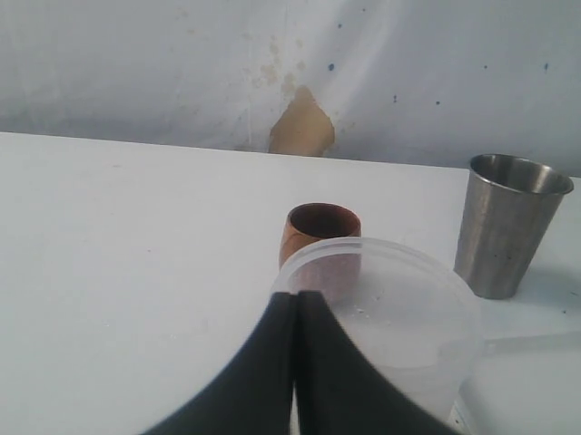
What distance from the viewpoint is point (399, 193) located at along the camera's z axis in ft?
2.124

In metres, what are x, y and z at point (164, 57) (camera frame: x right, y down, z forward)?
(-0.208, -0.235, 0.750)

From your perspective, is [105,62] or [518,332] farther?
[105,62]

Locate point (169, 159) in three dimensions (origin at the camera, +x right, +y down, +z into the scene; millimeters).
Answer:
(-192, -62, 716)

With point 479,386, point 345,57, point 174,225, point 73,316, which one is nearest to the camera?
point 479,386

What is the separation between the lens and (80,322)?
1.260 feet

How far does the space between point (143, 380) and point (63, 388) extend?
5.5 cm

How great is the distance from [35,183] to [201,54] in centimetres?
32.4

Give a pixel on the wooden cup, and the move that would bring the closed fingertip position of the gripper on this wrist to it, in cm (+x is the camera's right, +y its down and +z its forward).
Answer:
(320, 227), offset (2.8, -0.3, 31.6)

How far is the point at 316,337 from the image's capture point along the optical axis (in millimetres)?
90

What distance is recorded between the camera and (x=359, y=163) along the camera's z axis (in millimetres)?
744

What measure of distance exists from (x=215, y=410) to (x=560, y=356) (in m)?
0.407

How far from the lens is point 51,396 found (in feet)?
1.044

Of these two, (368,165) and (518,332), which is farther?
(368,165)

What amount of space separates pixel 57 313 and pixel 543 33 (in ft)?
2.462

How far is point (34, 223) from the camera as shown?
51.8 centimetres

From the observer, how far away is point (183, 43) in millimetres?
739

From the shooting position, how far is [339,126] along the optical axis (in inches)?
30.51
